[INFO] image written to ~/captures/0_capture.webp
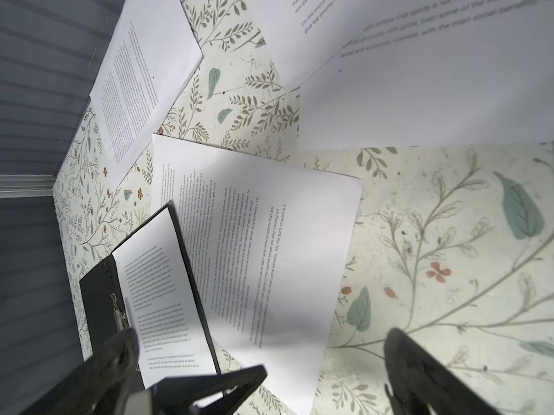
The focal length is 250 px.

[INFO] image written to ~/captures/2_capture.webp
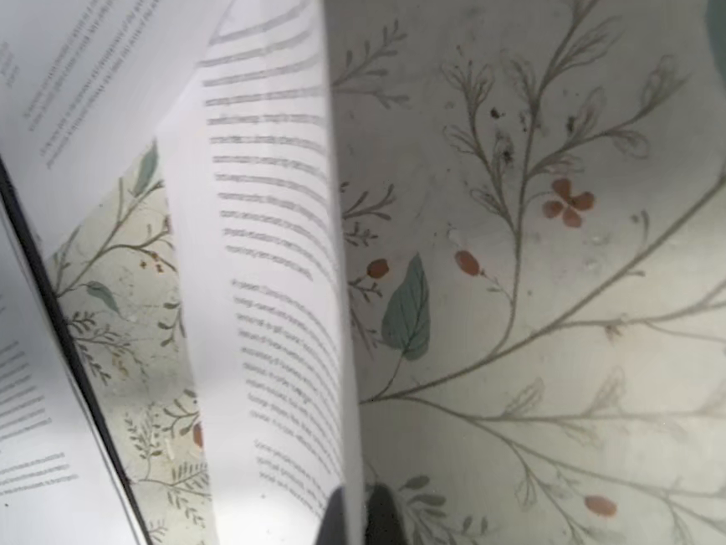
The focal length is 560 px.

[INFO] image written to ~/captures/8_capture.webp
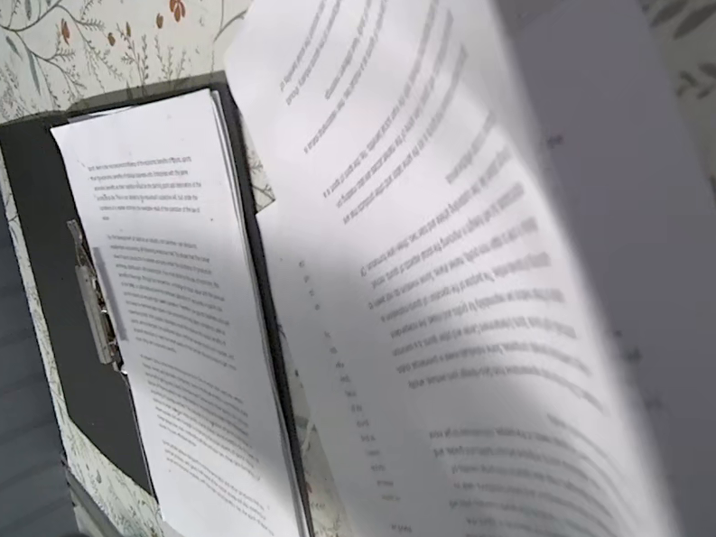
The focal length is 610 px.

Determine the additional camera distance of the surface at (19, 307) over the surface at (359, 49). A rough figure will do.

My estimate is 0.59 m.

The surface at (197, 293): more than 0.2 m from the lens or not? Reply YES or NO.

YES

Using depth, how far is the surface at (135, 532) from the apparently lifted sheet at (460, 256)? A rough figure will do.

My estimate is 0.56 m.

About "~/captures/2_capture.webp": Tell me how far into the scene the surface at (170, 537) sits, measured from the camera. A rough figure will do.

Roughly 0.30 m from the viewpoint.

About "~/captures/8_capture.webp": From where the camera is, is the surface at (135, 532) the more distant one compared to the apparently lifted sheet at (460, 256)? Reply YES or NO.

YES

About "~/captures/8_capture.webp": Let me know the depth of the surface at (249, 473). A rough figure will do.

Its depth is about 0.37 m.

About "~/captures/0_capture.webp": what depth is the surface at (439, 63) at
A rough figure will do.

Its depth is about 0.15 m.

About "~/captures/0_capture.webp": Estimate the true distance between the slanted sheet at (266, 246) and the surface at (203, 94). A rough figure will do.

I get 0.18 m.

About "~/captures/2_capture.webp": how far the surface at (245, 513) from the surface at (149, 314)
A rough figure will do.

Roughly 0.09 m in a straight line.

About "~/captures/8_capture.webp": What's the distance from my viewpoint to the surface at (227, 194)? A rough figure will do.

I'd say 0.29 m.

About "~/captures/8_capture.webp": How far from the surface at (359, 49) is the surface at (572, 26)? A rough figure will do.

Straight line: 0.08 m.

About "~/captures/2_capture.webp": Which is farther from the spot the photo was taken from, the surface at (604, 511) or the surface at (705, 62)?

The surface at (604, 511) lies farther out.

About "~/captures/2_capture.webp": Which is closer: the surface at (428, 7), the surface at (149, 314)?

Closer: the surface at (428, 7)

